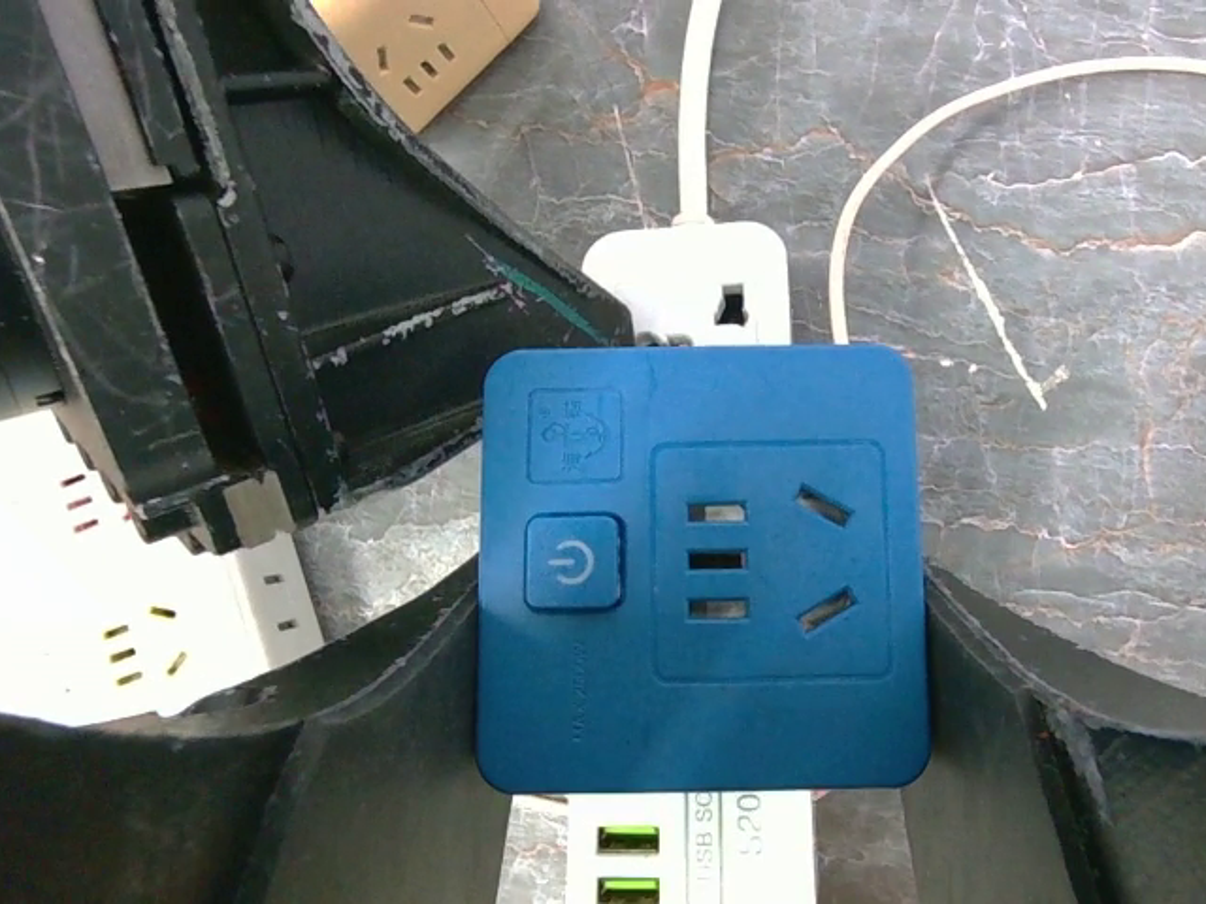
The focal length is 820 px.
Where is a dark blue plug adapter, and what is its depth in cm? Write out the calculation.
Pixel: (700, 631)
Edge pixels: (479, 573), (922, 565)
Size in the image = sqrt((922 - 479)**2 + (573 - 565)**2) = 443 px
Actual size ~ 5.8 cm
Distance from the camera = focal length * actual size / size in the image = 820 * 5.8 / 443 = 10.7 cm
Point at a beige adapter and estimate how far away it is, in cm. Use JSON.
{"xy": [423, 46], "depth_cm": 20.5}
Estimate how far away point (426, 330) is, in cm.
13.9
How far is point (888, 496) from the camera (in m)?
0.107
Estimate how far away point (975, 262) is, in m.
0.216
